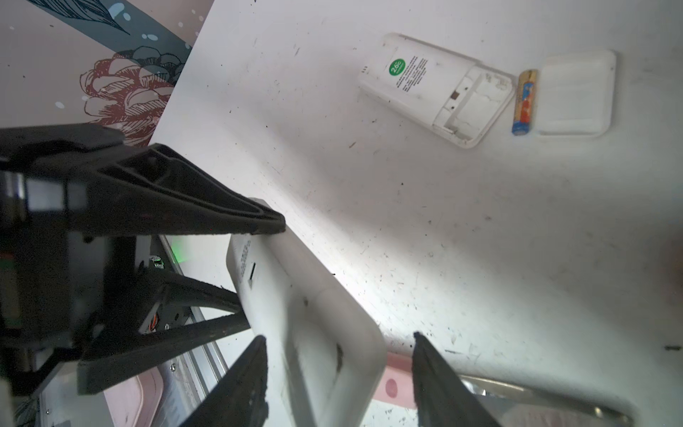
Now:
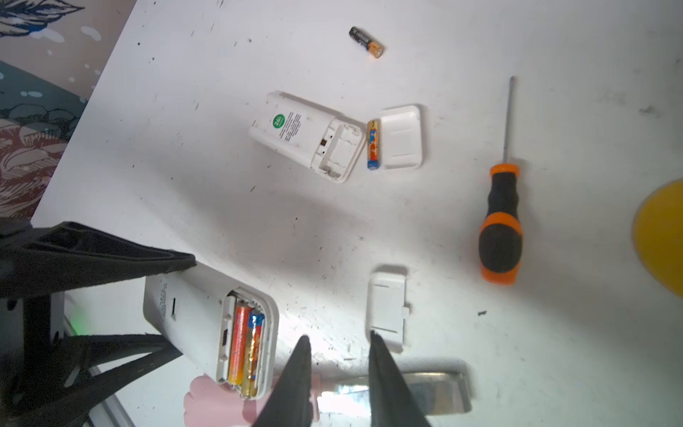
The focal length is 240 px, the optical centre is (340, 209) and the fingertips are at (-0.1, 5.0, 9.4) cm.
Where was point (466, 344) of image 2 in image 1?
[636, 380]
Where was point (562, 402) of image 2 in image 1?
out of view
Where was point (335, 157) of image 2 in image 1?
[465, 116]
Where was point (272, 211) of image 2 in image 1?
[373, 172]
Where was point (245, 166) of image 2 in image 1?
[346, 119]
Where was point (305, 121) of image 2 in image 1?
[432, 68]
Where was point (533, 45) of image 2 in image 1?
out of view
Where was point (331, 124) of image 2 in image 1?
[469, 73]
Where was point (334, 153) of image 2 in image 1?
[463, 111]
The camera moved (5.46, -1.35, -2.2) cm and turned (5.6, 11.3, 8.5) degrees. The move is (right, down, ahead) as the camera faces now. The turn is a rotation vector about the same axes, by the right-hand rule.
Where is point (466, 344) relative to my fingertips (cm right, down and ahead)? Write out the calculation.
Same point in image 1: (636, 380)
Lens distortion: small
Corrected for the turn = (636, 380) rotated by (-5.6, -11.3, -8.5) degrees = (570, 341)
Parallax in x = 570 − 466 = 104 px
Pixels from centre = 570 − 340 = 230 px
Depth = (focal length × move right − pixels from centre × move ahead) ÷ parallax = (240 × 5.46 − 230 × (-2.2)) ÷ 104 = (1310.4 − (-506)) ÷ 104 = 1816.4 ÷ 104 = 17.5 cm
Right of the camera ≈ 9.2 cm
Down from the camera ≈ 9.2 cm
From the fingertips = (right, down, depth) − fingertips = (9.2, 9.2, 17.5) − (-0.1, 5.0, 9.4) = (9.3, 4.2, 8.1) cm
Between the fingers? no
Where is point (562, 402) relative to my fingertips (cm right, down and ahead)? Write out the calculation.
Same point in image 1: out of view, so can't triangulate
Depth by eye ≈ 15.3 cm
Right of the camera ≈ 14.2 cm
Down from the camera ≈ 11.6 cm
From the fingertips = (right, down, depth) − fingertips = (14.2, 11.6, 15.3) − (-0.1, 5.0, 9.4) = (14.3, 6.6, 5.9) cm
Between the fingers? no
